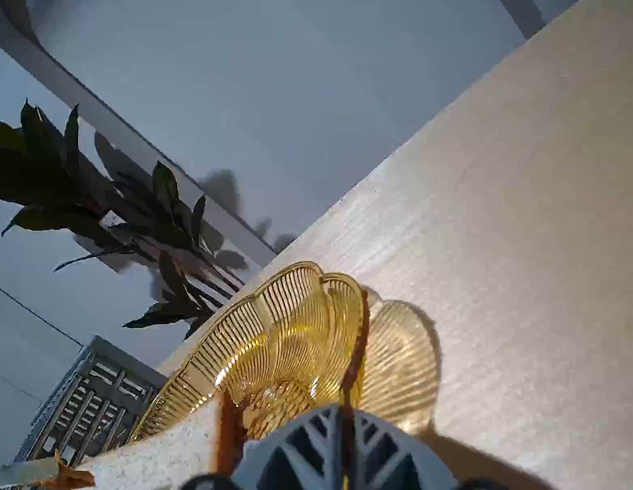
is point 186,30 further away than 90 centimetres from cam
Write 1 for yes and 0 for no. 1
